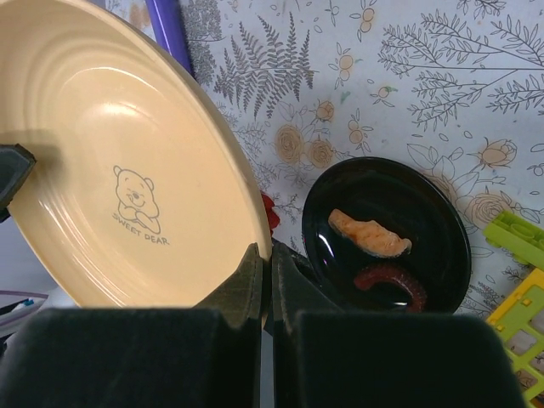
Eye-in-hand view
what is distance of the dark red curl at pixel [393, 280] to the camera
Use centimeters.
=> 26.6 cm.
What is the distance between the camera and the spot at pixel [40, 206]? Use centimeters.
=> 21.8 cm.
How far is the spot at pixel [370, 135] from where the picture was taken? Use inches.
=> 10.7 in.
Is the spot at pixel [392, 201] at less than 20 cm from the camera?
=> No.
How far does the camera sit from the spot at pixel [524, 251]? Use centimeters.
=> 18.6 cm.
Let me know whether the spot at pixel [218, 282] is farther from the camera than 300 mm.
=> No.
